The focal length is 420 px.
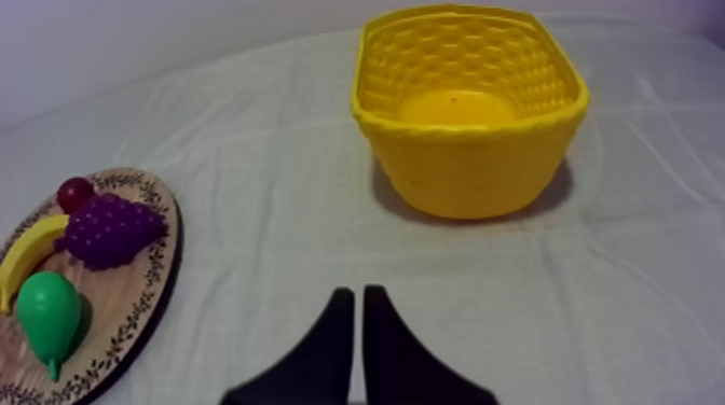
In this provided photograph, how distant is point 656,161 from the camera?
0.362m

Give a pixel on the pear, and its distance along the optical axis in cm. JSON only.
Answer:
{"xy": [48, 313], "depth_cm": 25.4}

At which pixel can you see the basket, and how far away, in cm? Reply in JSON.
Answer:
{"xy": [472, 108], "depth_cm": 44.1}

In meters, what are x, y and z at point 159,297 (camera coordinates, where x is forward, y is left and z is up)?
(0.296, 0.172, -0.075)

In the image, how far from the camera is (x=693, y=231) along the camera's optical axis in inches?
11.73

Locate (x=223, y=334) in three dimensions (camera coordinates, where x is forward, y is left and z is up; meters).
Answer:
(0.287, 0.112, -0.097)

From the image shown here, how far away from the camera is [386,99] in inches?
16.25

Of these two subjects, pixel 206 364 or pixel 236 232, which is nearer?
pixel 206 364

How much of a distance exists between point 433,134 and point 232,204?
21.4 cm

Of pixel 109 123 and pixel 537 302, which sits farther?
pixel 109 123

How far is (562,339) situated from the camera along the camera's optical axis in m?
0.257

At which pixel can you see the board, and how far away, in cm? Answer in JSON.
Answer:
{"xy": [146, 291], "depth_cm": 30.4}

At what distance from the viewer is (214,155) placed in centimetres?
43.4

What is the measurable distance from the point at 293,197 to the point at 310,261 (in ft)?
0.245

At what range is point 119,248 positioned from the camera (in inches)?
12.68

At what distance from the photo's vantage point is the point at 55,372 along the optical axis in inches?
9.88

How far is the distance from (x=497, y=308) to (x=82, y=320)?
35.0 centimetres

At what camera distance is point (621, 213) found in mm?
322

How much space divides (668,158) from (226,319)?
1.472 feet

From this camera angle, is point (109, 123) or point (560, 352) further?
point (109, 123)
